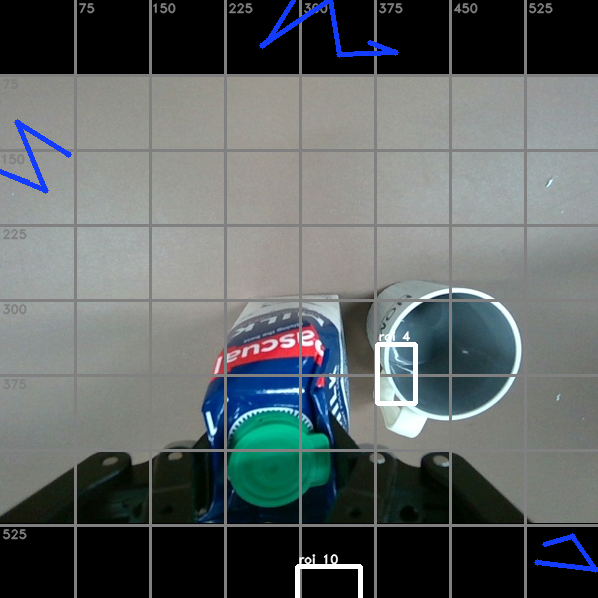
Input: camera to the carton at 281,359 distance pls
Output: Around 142 mm.
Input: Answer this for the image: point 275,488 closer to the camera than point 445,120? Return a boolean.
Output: True
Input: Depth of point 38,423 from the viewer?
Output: Around 333 mm.
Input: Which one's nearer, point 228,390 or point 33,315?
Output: Point 228,390.
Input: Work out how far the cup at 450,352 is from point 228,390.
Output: Around 225 mm.
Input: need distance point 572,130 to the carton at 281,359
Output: Around 308 mm.
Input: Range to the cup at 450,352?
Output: Around 297 mm.
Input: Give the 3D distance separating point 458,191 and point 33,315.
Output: Around 381 mm.
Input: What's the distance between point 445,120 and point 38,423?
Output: Around 444 mm.
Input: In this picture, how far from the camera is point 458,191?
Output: Around 294 mm.
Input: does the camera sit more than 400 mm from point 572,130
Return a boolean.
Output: False
